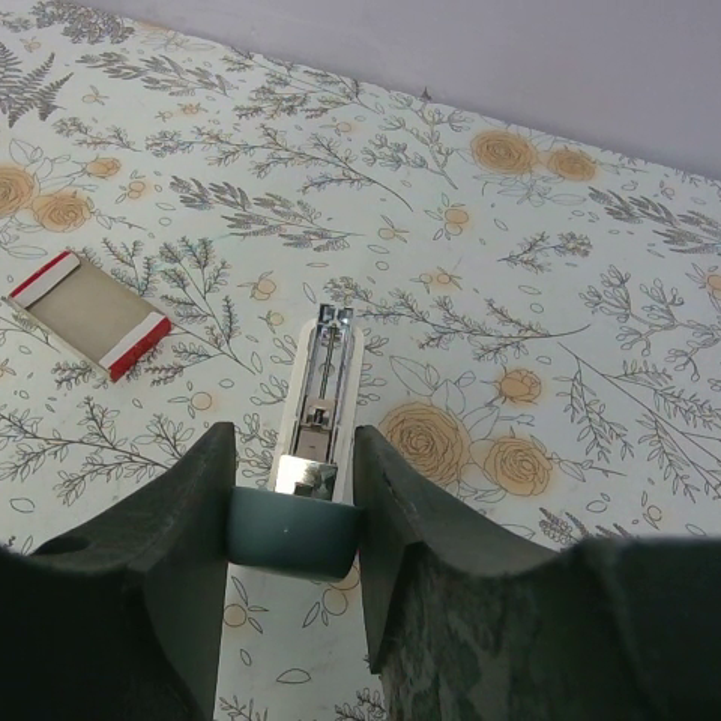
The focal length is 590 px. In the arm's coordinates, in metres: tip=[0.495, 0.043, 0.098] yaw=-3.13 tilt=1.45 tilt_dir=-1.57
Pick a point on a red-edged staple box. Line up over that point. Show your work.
Red-edged staple box: pixel (108, 326)
Where the gripper would land: (293, 447)
Offset right in the picture ≈ -0.084 m
Offset up in the picture ≈ 0.097 m
Picture right, in the arm's axes = (cos(yaw), sin(yaw)) = (cos(-3.13), sin(-3.13)) = (-1.000, -0.012)
Picture up, in the arm's axes = (-sin(yaw), cos(yaw)) = (0.012, -1.000)
Move = offset right × picture right + offset up × picture up = -0.084 × (-1.000, -0.012) + 0.097 × (0.012, -1.000) = (0.085, -0.096) m
Target = tip + move = (0.495, 0.043) + (0.085, -0.096) = (0.580, -0.053) m
Length of the move = √(0.085² + (-0.096)²) = 0.128 m
Lined up already (within 0.02 m)? 0.128 ≥ 0.02, so no
